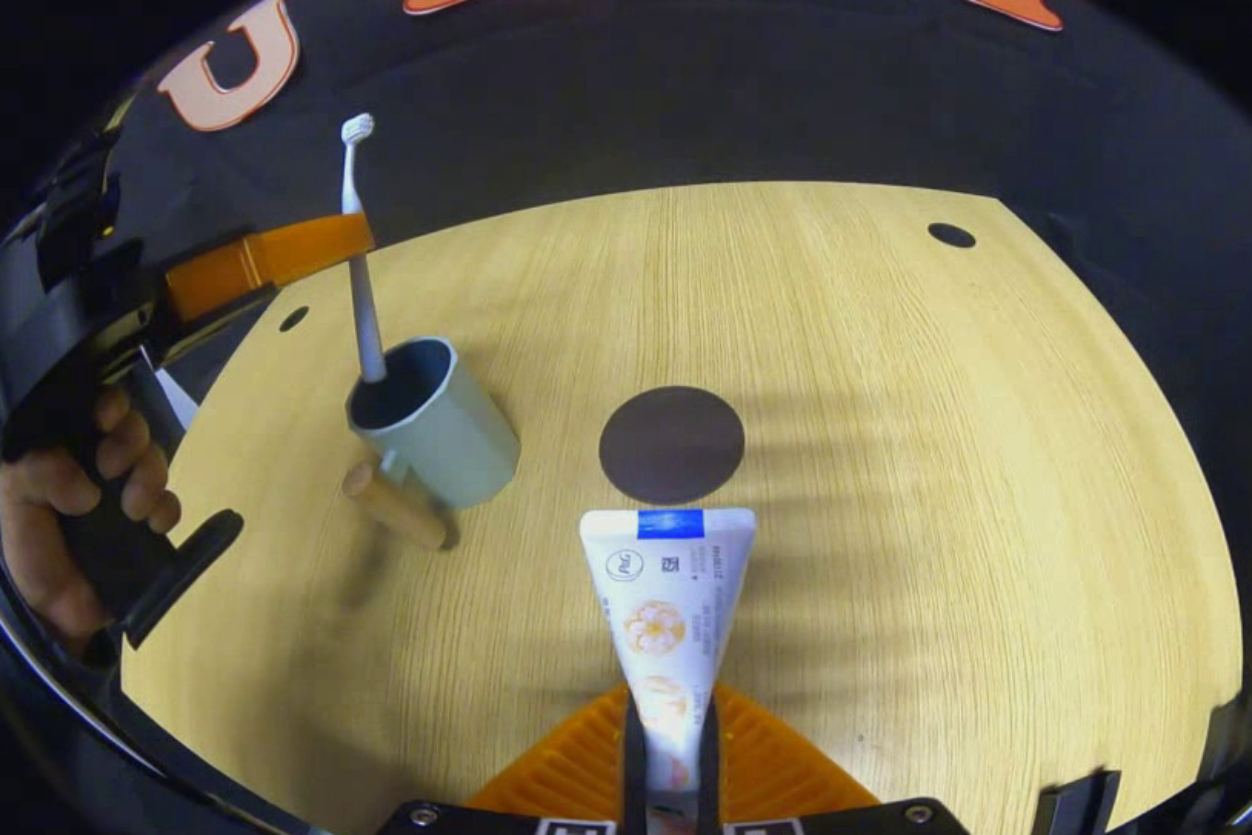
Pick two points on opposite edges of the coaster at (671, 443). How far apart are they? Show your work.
Actual size: about 8.5 cm
Edges: (599, 445), (745, 445)
Apparent size = 745 - 599 = 146 px
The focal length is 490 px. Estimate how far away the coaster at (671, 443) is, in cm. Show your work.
Distance = focal length * actual size / apparent size = 490 * 8.5 / 146 = 28.5 cm
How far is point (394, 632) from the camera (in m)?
0.243
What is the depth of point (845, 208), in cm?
42.8
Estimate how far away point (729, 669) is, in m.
0.212
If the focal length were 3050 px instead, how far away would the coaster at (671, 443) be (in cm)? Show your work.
Distance = focal length * actual size / apparent size = 3050 * 8.5 / 146 = 177.6 cm
